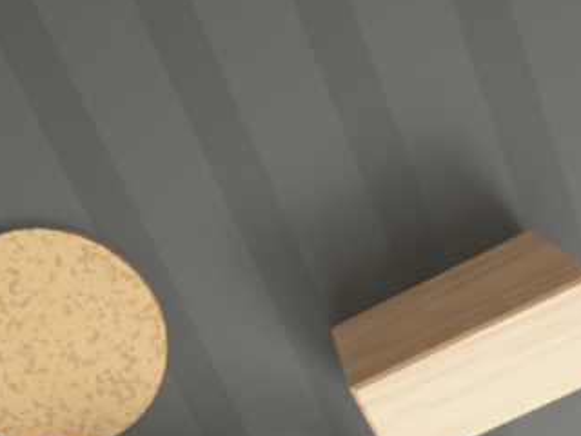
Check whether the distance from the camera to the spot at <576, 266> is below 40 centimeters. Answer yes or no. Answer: yes
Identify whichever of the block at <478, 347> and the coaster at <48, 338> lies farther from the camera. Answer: the coaster
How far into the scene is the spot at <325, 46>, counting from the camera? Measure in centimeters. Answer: ~25.7 centimeters
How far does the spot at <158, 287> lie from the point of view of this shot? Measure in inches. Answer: ~10.7 inches
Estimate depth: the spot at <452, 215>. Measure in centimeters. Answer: ~27.3 centimeters
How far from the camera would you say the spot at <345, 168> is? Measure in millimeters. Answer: ~267 millimeters
